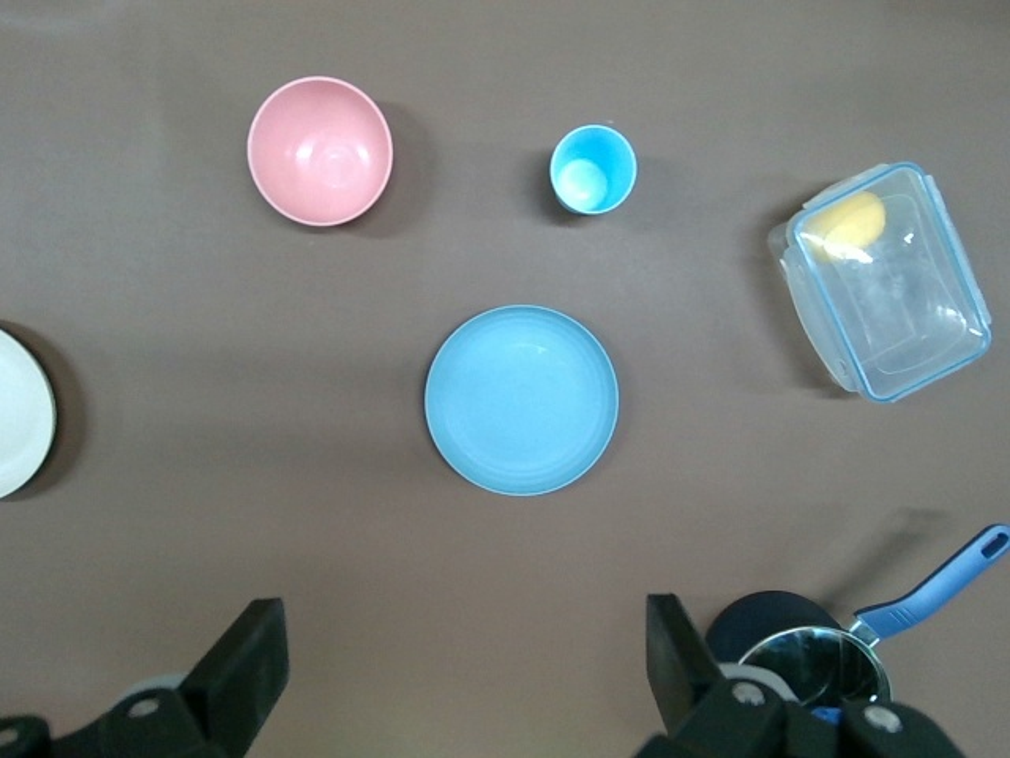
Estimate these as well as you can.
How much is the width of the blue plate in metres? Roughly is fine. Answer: Looks like 0.20 m.
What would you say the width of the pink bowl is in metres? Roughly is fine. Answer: I'd say 0.14 m.
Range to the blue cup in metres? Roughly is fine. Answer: Maybe 0.61 m.
